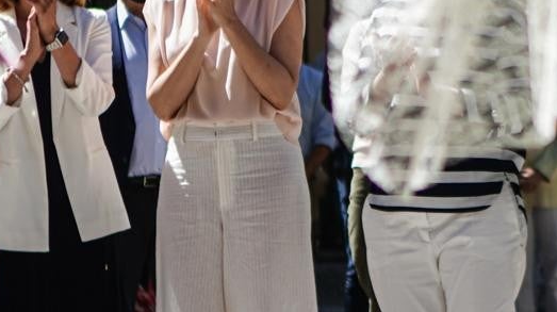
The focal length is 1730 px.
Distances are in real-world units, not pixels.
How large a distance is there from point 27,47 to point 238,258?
3.06 ft

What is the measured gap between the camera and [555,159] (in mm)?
6606

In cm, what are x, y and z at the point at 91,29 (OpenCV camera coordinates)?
(-61, -41, 563)

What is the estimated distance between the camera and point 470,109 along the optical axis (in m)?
2.90

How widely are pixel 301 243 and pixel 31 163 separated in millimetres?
889

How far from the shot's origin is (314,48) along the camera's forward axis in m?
16.0

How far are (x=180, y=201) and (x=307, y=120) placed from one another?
134 inches

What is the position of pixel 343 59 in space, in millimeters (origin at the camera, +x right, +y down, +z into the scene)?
(116, -173, 3093)

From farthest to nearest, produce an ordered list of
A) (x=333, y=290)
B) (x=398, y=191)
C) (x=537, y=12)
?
(x=333, y=290)
(x=398, y=191)
(x=537, y=12)

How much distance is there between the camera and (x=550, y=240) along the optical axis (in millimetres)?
11120

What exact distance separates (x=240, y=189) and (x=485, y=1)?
108 inches

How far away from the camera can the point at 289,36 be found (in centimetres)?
543

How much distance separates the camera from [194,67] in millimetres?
5343

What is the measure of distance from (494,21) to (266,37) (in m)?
2.70

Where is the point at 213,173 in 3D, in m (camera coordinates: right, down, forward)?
(-0.20, 0.05, 5.38)

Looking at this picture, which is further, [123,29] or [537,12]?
[123,29]

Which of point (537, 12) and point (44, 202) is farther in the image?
point (44, 202)

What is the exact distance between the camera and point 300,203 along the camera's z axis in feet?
17.8

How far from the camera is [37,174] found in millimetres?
5444

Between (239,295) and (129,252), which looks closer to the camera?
(239,295)

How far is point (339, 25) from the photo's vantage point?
292 cm

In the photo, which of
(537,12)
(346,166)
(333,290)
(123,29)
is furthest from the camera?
(333,290)

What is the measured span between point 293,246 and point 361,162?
0.62 meters
